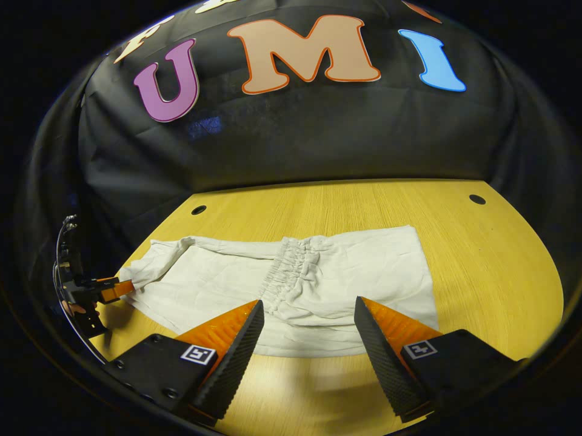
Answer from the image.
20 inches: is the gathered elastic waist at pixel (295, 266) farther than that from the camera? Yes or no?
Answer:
No.
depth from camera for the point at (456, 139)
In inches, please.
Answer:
15.1 inches.
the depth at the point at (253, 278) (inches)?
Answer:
12.9 inches.
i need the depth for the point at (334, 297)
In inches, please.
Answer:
9.4 inches.
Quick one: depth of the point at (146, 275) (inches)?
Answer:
14.0 inches.
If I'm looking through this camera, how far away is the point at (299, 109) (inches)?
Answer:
17.4 inches.
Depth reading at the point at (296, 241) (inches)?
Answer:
13.2 inches.
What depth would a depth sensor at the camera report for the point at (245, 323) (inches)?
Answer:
4.2 inches.
